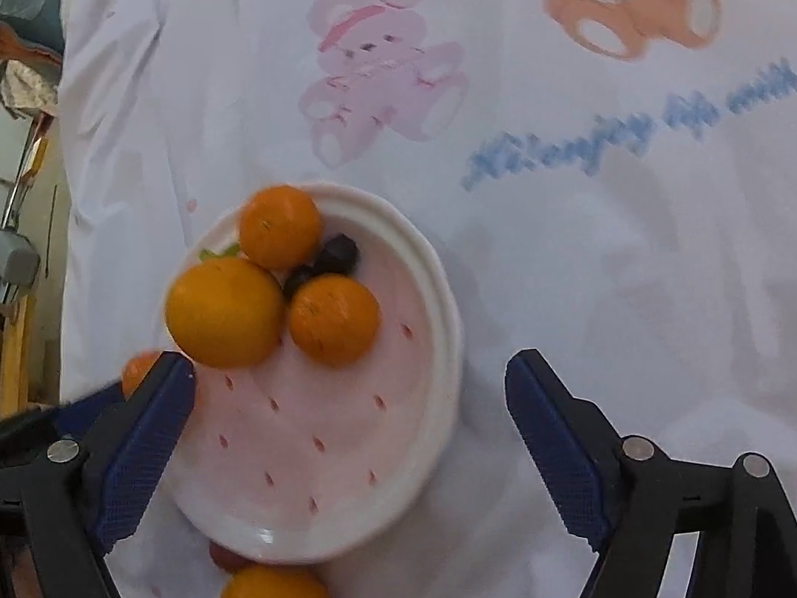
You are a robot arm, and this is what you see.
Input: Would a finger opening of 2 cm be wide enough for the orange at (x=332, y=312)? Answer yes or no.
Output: No.
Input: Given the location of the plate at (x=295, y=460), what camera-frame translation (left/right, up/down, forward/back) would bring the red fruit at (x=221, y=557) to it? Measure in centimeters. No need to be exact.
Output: Right: 4 cm, up: 6 cm, forward: 2 cm.
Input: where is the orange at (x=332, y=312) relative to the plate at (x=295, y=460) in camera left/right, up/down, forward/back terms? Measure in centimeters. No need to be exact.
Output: Right: 2 cm, up: 8 cm, back: 1 cm.
